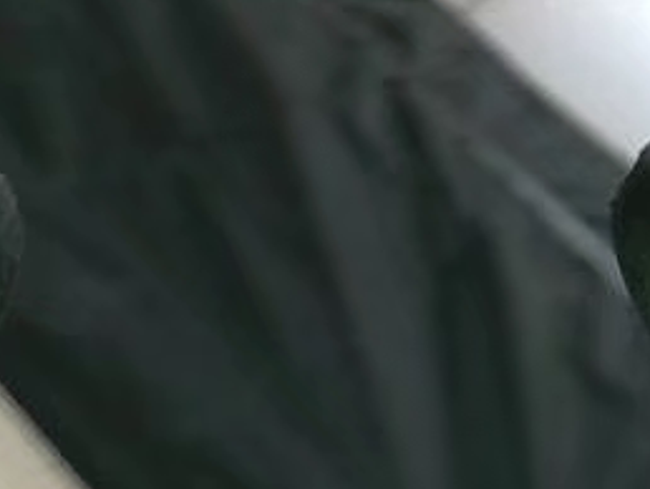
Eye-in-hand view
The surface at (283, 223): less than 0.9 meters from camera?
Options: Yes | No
Yes
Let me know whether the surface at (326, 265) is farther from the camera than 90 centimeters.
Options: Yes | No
No
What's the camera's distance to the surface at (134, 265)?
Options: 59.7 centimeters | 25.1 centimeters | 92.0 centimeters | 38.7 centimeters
38.7 centimeters
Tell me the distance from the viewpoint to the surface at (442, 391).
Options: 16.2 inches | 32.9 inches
16.2 inches
